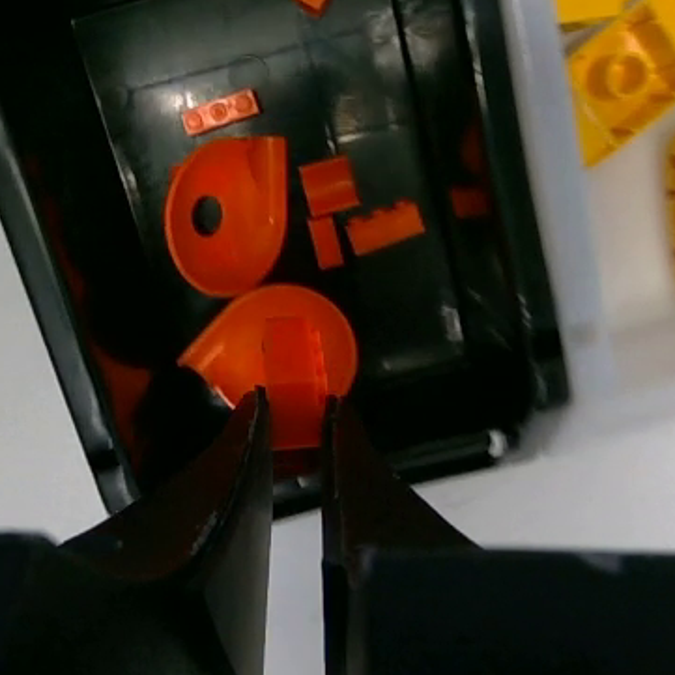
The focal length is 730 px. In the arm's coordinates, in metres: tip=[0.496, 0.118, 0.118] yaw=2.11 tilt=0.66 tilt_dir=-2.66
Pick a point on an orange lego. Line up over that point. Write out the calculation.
Orange lego: pixel (240, 105)
Going straight down, the gripper lands at: (302, 317)
Error right in the image ≈ -0.019 m
Error up in the image ≈ 0.065 m
Image right, in the arm's axes = (cos(yaw), sin(yaw)) = (cos(2.11), sin(2.11)) = (-0.513, 0.858)
Image up, in the arm's axes = (-sin(yaw), cos(yaw)) = (-0.858, -0.513)
Move = error right × image right + error up × image up = -0.019 × (-0.513, 0.858) + 0.065 × (-0.858, -0.513) = (-0.046, -0.050) m
Target = tip + move = (0.496, 0.118) + (-0.046, -0.050) = (0.450, 0.068) m
Length of the move = √((-0.046)² + (-0.050)²) = 0.068 m
Already lined up (within 0.02 m)? 0.068 ≥ 0.02, so no
